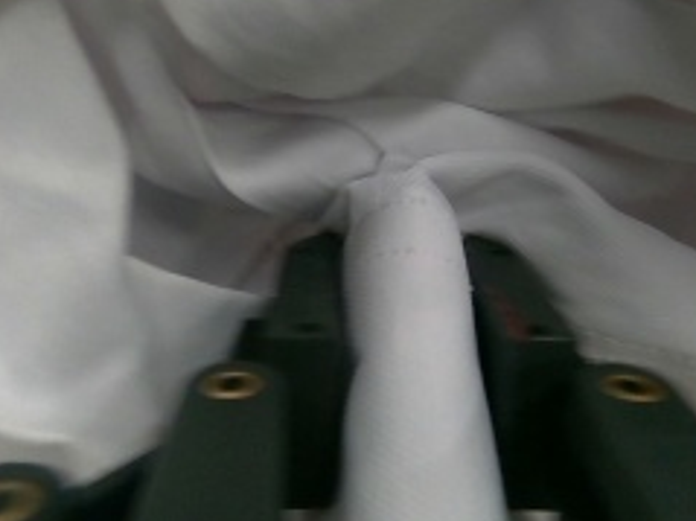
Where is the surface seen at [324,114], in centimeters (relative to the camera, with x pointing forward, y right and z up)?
(9.8, -0.4, 2.2)

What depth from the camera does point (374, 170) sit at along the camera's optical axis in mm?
98

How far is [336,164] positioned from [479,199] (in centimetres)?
2.3

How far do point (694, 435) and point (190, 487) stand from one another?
0.156ft

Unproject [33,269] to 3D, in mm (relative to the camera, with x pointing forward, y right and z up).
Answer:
(87, -44, -1)

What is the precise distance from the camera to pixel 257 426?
62 mm

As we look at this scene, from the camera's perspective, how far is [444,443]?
0.068 metres

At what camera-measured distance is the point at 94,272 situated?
88 millimetres

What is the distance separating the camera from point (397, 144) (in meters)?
0.098

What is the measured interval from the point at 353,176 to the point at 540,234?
0.107 ft

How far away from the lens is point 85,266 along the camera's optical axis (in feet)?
0.289

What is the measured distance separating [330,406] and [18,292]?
0.048m

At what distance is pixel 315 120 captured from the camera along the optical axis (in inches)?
3.84

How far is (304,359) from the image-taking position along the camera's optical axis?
0.073 metres

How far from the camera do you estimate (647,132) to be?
9.9 cm

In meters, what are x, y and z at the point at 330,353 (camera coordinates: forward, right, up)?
(0.073, -0.002, -0.011)
